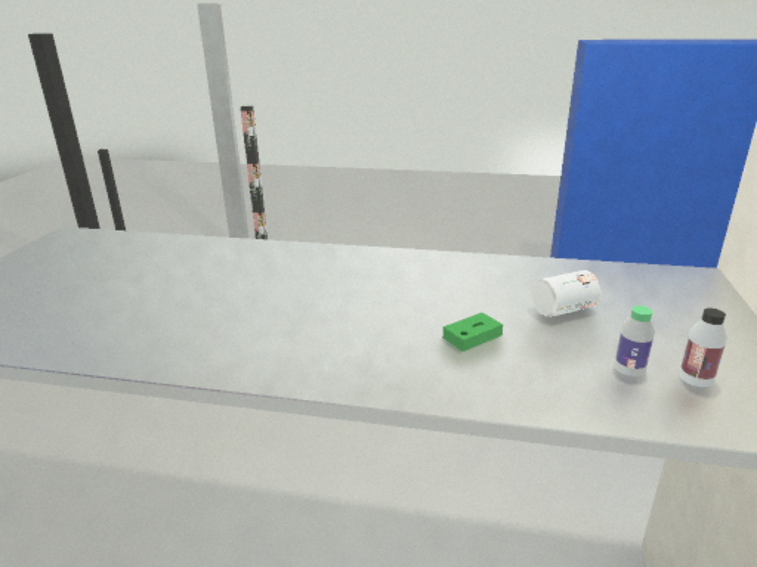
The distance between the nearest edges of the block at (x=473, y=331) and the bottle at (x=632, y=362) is 193 millimetres.
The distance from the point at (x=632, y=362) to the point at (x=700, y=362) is 96 millimetres.
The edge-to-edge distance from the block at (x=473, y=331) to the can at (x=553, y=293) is 108 millimetres.
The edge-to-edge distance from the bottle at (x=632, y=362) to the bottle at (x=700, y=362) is 49 millimetres.
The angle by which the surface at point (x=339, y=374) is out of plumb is 90°.
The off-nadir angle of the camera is 64°.
